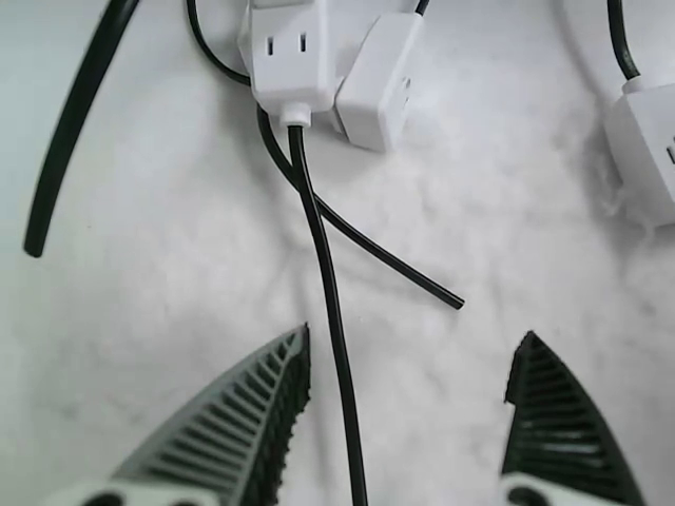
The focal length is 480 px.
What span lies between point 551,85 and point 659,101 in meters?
0.04

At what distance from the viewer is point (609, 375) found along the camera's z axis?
16.0 centimetres

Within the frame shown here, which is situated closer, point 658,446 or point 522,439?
point 522,439

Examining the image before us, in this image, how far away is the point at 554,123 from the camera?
184 millimetres

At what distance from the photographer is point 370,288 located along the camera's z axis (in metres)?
0.18

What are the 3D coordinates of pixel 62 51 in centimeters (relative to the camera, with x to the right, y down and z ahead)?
(-11.5, -8.5, 20.6)

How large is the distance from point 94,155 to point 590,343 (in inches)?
7.84

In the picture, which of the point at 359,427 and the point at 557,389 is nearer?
the point at 557,389

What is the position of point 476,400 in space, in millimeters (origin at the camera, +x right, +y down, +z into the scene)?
(51, 52, 165)

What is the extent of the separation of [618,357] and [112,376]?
17.5cm

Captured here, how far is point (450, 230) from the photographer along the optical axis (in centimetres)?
18.2

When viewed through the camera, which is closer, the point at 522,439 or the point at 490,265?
the point at 522,439

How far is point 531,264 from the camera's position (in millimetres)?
176

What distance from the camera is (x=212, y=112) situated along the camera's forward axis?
19.4cm

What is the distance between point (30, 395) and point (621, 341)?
8.16 inches

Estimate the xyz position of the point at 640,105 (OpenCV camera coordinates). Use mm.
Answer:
(104, -47, 160)

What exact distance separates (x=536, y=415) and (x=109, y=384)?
14.2cm

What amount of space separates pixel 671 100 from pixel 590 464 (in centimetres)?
13.4

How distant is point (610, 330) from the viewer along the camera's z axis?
0.16 metres

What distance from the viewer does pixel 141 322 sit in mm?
176

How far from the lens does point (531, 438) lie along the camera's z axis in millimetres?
90
